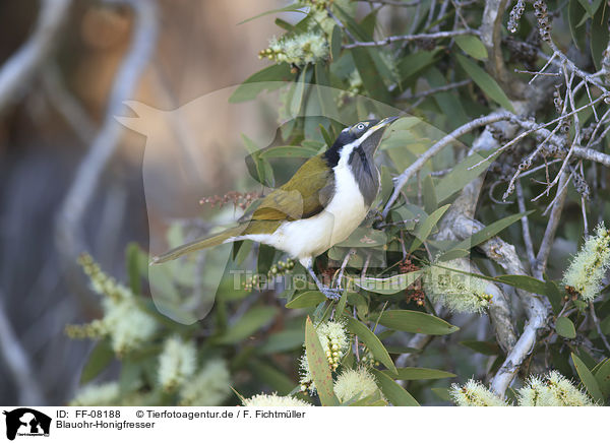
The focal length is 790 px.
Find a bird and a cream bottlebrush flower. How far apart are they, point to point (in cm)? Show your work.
Bird: at (312, 202), depth ~ 70.2 cm
Cream bottlebrush flower: at (115, 313), depth ~ 92.6 cm
Offset across the image ~ 26.1 cm
Depth offset = 92.6 - 70.2 = 22.4 cm
Straight-line distance = sqrt(offset across the image**2 + depth offset**2) = sqrt(26.1**2 + 22.4**2) = 34.4 cm
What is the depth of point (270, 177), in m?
0.735
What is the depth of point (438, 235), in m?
0.700
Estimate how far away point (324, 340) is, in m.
0.670
